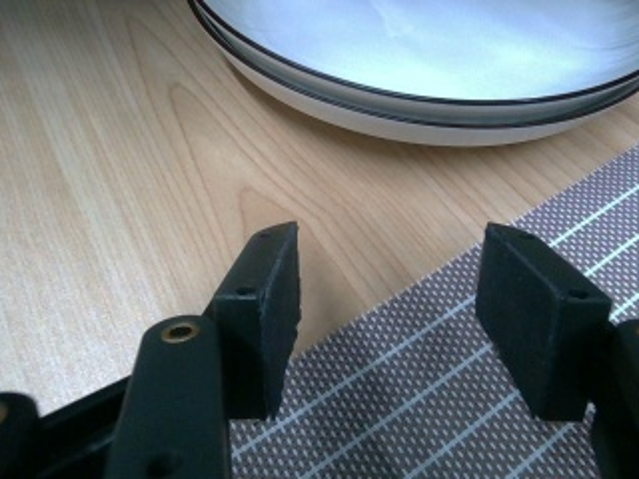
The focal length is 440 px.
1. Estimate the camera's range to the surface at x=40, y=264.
Estimated at 12.9 cm.
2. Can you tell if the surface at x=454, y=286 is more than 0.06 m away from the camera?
yes
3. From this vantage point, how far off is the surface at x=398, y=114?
It's 11.3 cm away.
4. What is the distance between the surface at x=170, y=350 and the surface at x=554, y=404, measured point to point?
approx 6.2 cm
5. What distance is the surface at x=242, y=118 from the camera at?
I'd estimate 15.8 cm.
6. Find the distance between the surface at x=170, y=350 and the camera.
6.2 cm or so.
